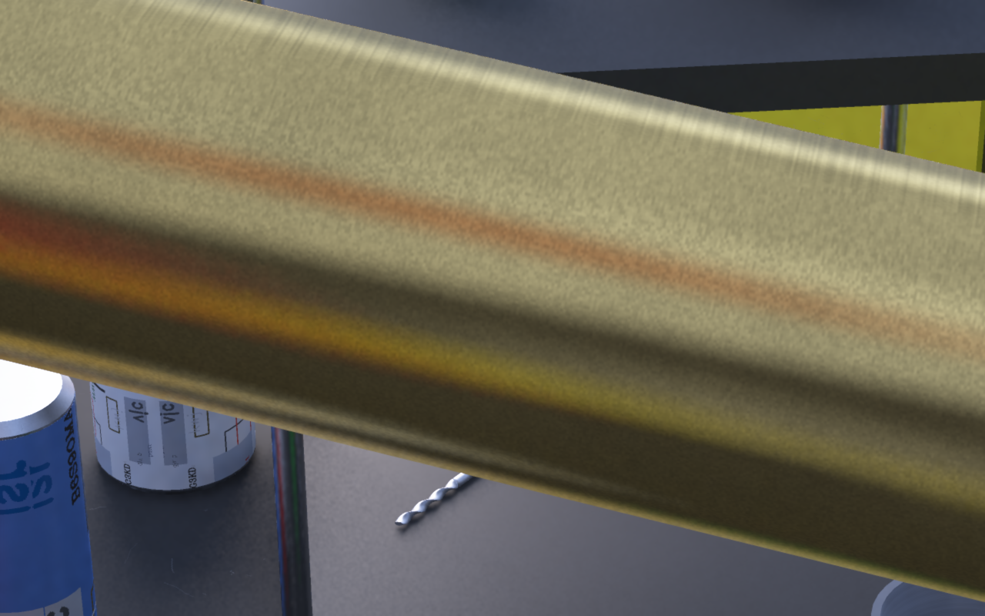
Question: Between the surface at [849, 127] and the surface at [387, 484], which is further from where the shot was taken? Answer in a sentence.
Answer: Of the two, the surface at [387, 484] and the surface at [849, 127], the farther is the surface at [849, 127].

Question: is the surface at [321, 528] more distant from the lens than the surface at [78, 157]
Reply YES or NO.
Answer: YES

Question: Checking: how far is the surface at [849, 127] from the surface at [888, 567]? Answer in a sentence.
Answer: The surface at [888, 567] lies at a distance from the surface at [849, 127] of about 298.8 centimeters.

Question: Work out how much farther the surface at [425, 507] lies from the camera than the surface at [709, 208] does. Answer in a sentence.
Answer: The surface at [425, 507] is more remote from the camera than the surface at [709, 208] by 71.2 centimeters.

